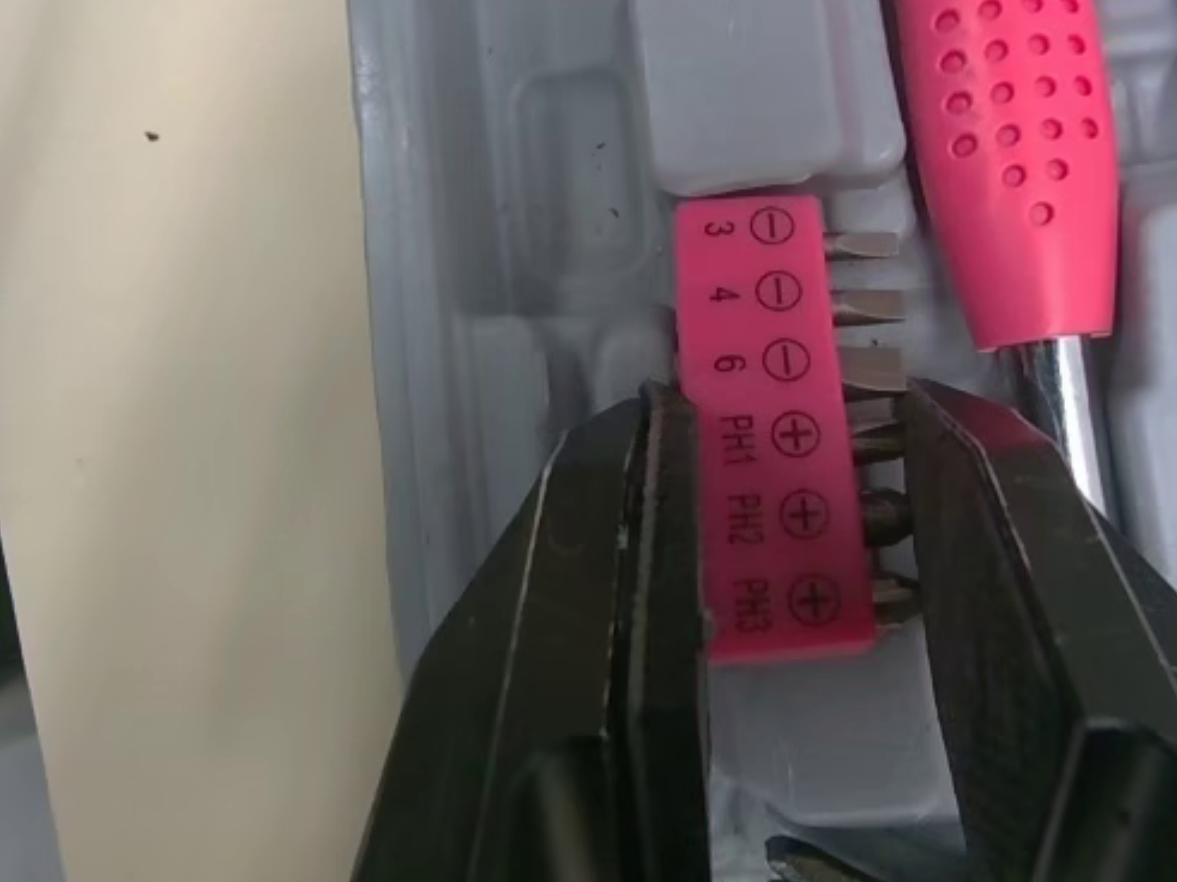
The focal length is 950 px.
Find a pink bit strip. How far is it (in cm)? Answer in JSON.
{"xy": [770, 389], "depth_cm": 9.5}
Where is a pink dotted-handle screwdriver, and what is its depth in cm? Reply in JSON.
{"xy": [993, 51], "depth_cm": 10.0}
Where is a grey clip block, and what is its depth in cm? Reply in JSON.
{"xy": [737, 63], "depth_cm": 10.0}
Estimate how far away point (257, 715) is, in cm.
12.5
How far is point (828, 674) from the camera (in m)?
0.099
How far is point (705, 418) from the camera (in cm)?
9.4
